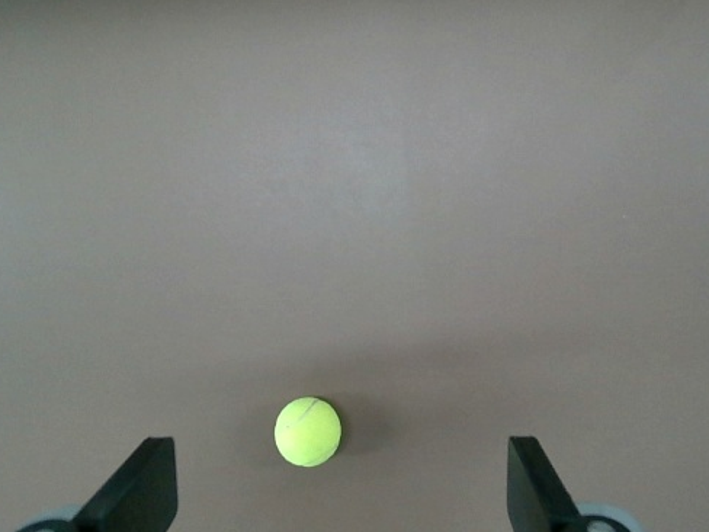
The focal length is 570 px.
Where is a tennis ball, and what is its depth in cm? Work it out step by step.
Position in the image: (305, 433)
Edges: (308, 397), (308, 467)
Apparent span = 467 − 397 = 70 px
Physical span ≈ 6.6 cm
Depth = focal length × physical span / apparent span = 570 × 6.6 / 70 = 53.7 cm
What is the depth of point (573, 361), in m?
0.58
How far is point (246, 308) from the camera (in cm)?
58.7
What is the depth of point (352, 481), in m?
0.59
